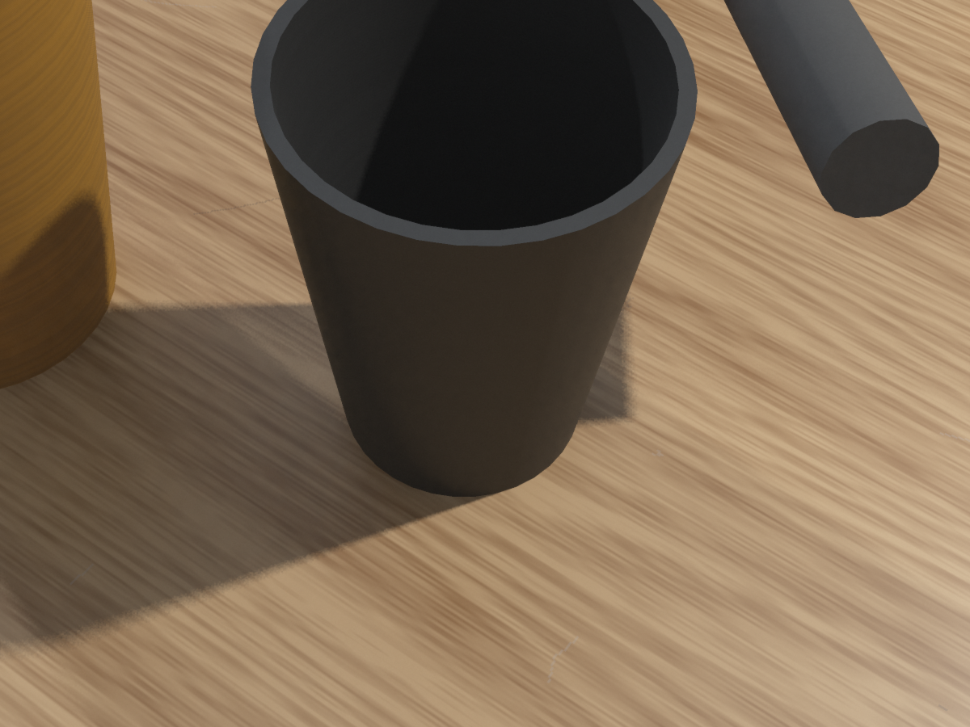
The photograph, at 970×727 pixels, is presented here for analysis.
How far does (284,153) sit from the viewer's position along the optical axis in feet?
0.724

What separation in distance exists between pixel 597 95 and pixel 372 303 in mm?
62

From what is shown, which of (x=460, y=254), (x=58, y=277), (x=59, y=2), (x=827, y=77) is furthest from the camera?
(x=58, y=277)

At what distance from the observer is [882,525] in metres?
0.291

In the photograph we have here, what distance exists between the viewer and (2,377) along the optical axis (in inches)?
11.80

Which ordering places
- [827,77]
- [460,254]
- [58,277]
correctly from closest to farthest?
[460,254] → [827,77] → [58,277]

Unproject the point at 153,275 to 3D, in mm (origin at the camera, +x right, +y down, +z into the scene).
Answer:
(-74, -20, 322)

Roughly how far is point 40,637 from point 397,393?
83mm

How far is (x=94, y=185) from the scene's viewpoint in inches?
11.15

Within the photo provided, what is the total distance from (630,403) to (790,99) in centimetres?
7.3

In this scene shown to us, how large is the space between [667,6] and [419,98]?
13.0 centimetres

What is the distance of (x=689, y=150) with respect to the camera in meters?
0.350

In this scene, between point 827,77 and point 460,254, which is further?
point 827,77

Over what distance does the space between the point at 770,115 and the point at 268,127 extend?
17.2cm

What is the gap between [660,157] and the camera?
22.3 centimetres

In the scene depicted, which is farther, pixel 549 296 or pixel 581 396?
pixel 581 396

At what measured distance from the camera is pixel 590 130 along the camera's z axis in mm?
268

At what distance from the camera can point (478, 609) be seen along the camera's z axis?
278 mm

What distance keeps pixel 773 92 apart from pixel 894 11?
0.394ft

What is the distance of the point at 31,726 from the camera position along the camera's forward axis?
261mm

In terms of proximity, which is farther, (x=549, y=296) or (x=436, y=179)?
(x=436, y=179)

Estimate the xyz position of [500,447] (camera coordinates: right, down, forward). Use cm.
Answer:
(0.3, 1.6, 27.4)

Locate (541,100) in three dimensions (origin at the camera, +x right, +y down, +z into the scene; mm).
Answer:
(11, -49, 272)
